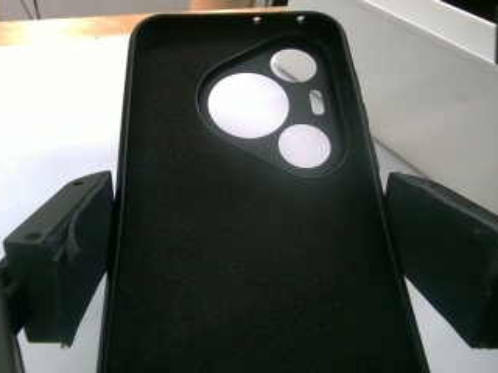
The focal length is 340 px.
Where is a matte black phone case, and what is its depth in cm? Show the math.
Position in the image: (256, 278)
Endpoints: (116, 191), (379, 192)
Size in the image = sqrt((379 - 116)**2 + (192 - 191)**2) = 263 px
Real size ~ 7.1 cm
Depth = focal length * real size / size in the image = 340 * 7.1 / 263 = 9.2 cm
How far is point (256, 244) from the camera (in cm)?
9.0
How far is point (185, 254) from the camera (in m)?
0.088
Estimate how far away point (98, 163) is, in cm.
22.5
